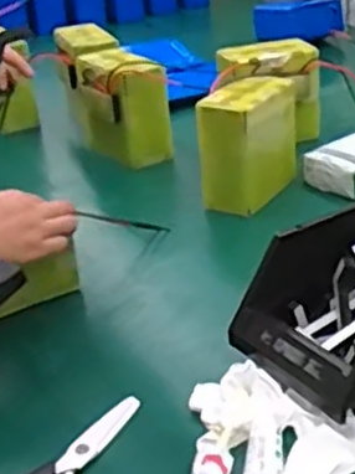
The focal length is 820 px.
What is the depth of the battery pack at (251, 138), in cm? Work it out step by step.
Edge pixels: (247, 77), (247, 216)
Physical size ~ 18.8 cm
Size in the image = 216 - 77 = 139 px
Depth = focal length * physical size / size in the image = 820 * 18.8 / 139 = 110.9 cm
